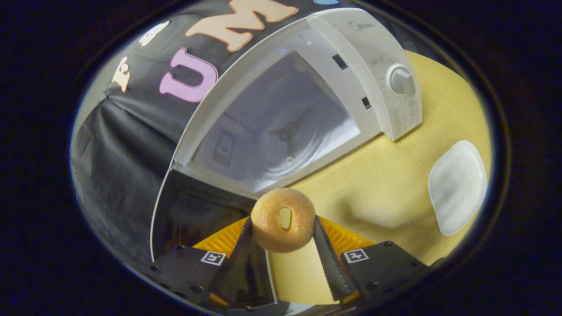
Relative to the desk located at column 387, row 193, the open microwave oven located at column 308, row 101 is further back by 12.6 centimetres.
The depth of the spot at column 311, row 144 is 27.4 centimetres.
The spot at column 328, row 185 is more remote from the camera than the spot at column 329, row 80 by 13.0 centimetres.
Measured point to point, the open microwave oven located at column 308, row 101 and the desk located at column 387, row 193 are 27.6 centimetres apart.
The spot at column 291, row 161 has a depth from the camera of 29.3 centimetres.
